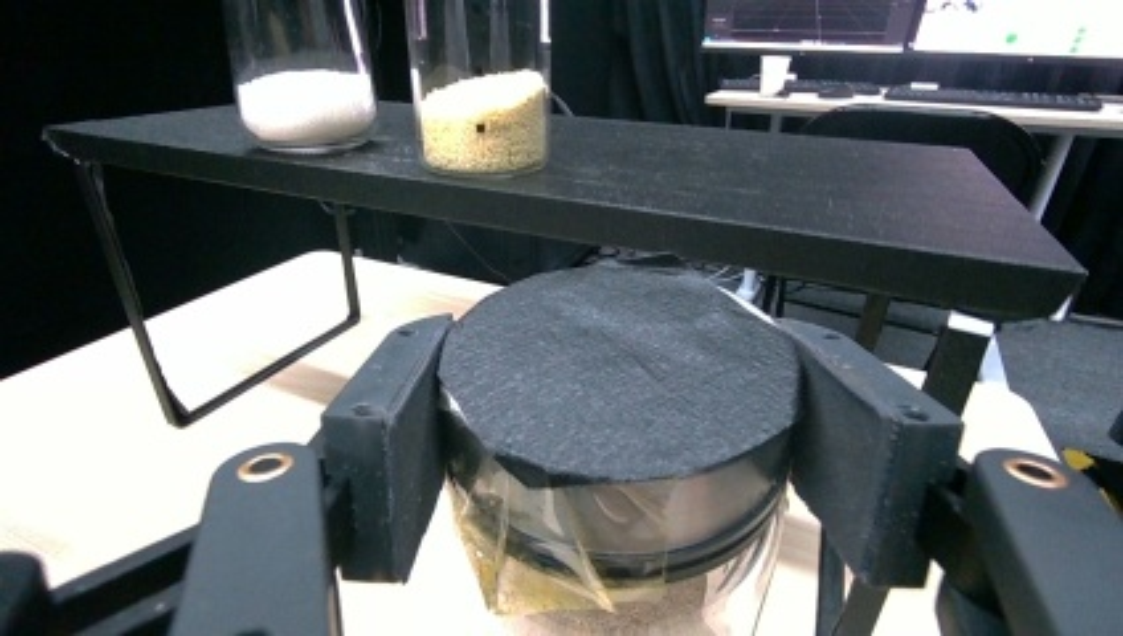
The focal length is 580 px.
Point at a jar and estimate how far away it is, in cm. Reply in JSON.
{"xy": [295, 38], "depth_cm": 25.2}
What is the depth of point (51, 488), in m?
0.38
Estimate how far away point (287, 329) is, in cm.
57.2
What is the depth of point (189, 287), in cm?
135.1
